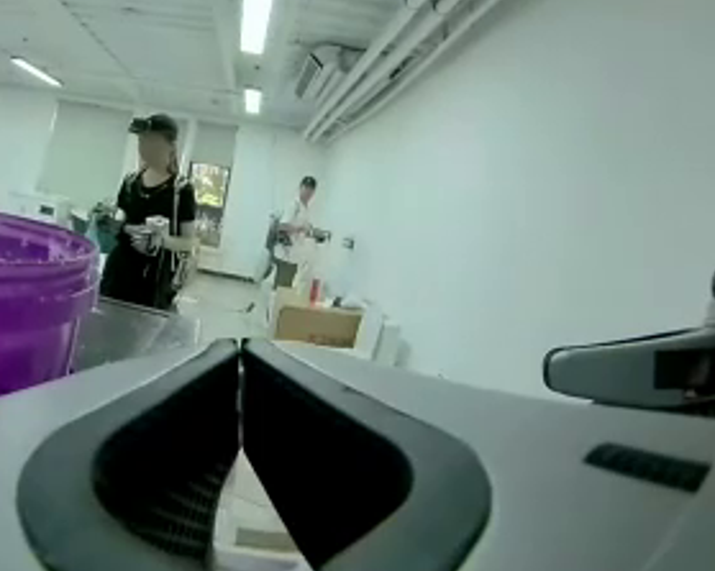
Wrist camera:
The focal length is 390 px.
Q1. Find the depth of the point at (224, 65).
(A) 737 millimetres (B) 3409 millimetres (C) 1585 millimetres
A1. (B)

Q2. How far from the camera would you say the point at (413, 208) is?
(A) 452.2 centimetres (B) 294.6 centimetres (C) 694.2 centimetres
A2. (B)

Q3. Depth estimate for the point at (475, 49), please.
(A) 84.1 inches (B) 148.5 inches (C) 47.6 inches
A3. (A)

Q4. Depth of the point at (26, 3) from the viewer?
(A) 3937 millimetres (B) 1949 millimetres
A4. (B)

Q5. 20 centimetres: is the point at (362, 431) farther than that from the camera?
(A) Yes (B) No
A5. (B)

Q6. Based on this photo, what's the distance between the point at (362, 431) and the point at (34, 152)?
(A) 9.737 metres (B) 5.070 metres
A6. (B)

